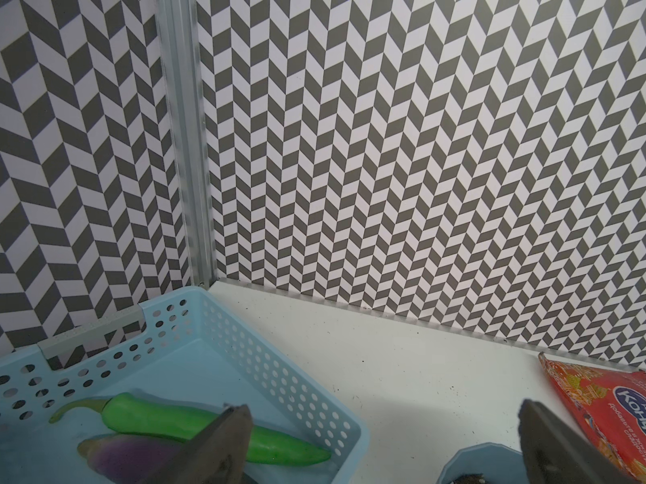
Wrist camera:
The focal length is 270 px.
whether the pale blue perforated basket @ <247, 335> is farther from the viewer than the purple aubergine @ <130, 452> Yes
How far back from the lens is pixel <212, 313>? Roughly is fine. Roughly 15 inches.
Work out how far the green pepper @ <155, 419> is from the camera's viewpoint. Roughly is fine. 12 inches, roughly.
